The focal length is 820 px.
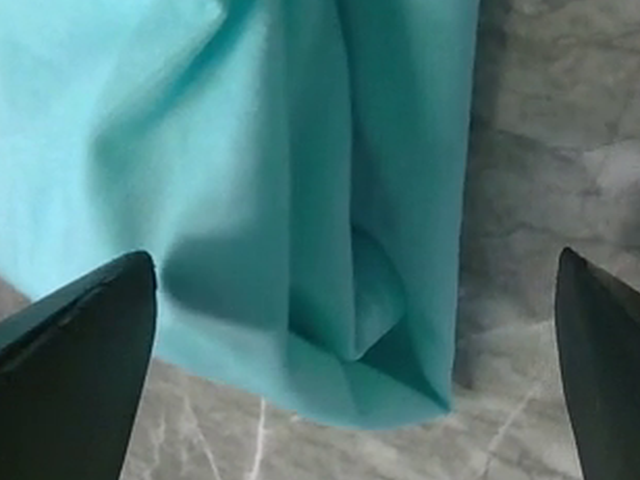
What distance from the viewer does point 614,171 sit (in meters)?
0.144

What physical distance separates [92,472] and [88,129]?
66 mm

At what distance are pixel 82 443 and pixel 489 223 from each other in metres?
0.092

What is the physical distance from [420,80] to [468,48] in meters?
0.012

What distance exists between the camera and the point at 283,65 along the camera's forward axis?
136mm

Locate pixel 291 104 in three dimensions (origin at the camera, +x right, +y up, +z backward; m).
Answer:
(-0.005, 0.025, -0.149)

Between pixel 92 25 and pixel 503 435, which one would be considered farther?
pixel 503 435

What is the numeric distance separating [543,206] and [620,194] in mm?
17

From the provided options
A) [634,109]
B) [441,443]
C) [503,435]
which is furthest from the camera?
[441,443]

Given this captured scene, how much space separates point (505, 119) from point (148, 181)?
6.9cm

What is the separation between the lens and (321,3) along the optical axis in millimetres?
145

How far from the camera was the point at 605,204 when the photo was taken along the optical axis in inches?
5.88

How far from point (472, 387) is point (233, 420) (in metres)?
0.129

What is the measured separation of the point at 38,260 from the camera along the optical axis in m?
0.216

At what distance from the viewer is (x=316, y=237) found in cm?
16.4

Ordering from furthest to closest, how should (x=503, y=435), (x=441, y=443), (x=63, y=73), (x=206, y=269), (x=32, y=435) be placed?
(x=441, y=443)
(x=503, y=435)
(x=63, y=73)
(x=206, y=269)
(x=32, y=435)

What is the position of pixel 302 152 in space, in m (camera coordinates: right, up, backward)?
(-0.003, 0.017, -0.158)

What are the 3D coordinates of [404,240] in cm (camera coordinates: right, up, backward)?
(1.9, 0.0, -18.4)

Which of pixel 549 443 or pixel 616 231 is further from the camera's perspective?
pixel 549 443

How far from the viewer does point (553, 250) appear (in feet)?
0.538

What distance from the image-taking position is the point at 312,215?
16.3 cm

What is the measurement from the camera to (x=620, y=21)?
0.128m
